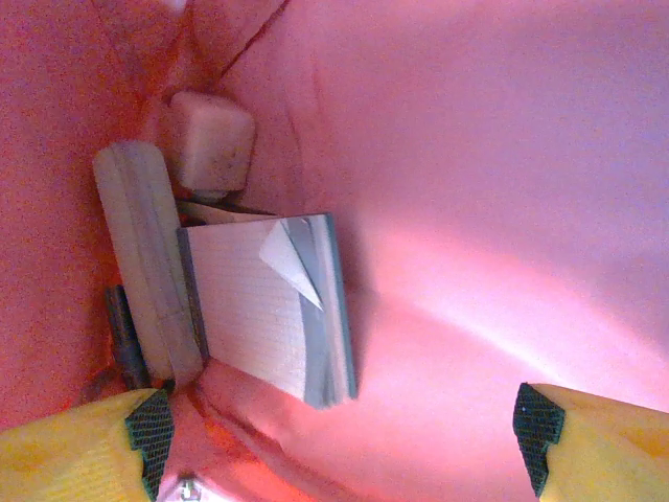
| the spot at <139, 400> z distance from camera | 8.4 centimetres |
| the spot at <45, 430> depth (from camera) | 7.2 centimetres |
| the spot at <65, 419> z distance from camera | 7.5 centimetres |
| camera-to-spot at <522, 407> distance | 9.1 centimetres |
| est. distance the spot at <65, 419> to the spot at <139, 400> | 1.3 centimetres |
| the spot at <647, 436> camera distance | 7.0 centimetres |
